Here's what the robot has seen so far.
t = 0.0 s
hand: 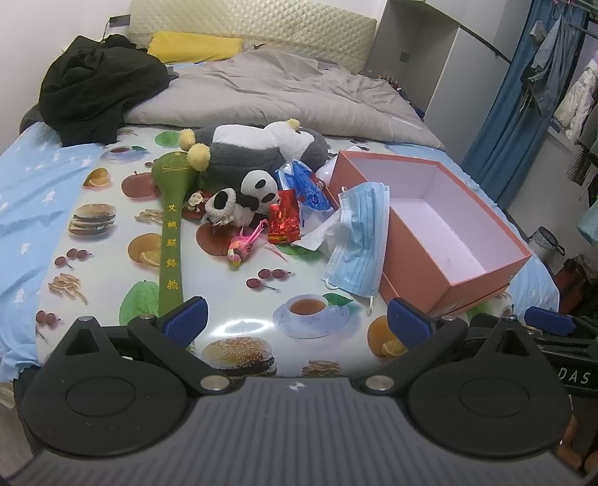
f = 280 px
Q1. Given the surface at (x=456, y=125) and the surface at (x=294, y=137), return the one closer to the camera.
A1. the surface at (x=294, y=137)

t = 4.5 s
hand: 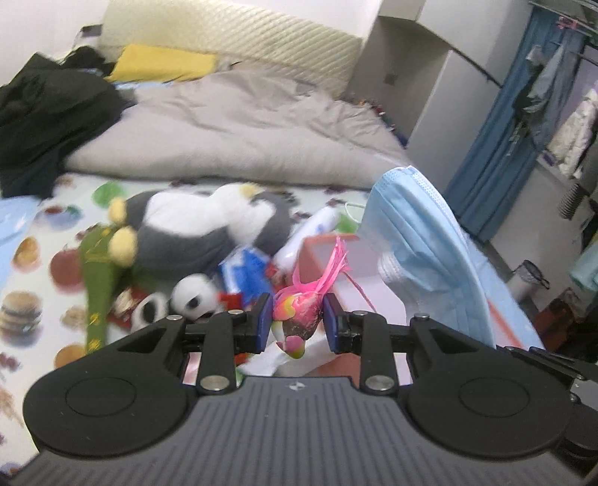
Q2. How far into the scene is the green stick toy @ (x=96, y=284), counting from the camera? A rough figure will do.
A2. 326 millimetres

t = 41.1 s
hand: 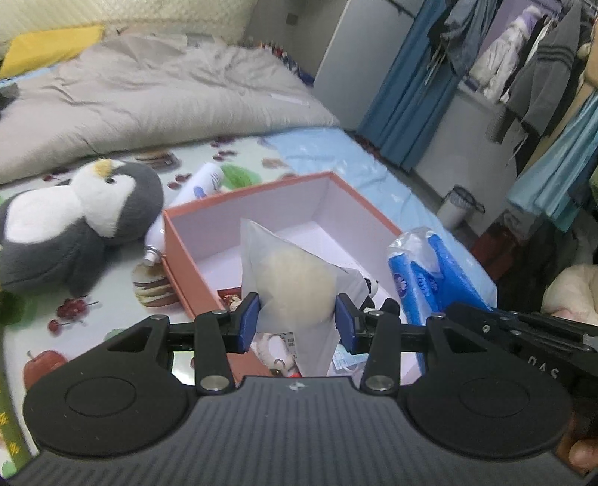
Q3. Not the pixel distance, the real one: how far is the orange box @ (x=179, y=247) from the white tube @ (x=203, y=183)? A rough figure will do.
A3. 206 millimetres

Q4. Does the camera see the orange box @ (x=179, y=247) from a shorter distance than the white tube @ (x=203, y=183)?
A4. yes

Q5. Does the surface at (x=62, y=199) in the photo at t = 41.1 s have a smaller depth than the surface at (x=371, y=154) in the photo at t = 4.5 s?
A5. yes

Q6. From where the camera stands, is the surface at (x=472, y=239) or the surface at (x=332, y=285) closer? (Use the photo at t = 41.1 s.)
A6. the surface at (x=332, y=285)

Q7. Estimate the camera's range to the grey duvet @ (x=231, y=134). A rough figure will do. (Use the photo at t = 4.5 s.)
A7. 734 millimetres

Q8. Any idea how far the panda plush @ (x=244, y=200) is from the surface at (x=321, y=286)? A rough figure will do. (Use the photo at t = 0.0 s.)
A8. 185 millimetres

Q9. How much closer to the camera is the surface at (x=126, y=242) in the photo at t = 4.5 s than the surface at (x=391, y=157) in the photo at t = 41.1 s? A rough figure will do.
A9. 1943 millimetres

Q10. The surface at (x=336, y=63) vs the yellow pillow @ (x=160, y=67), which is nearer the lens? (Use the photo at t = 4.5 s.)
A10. the yellow pillow @ (x=160, y=67)

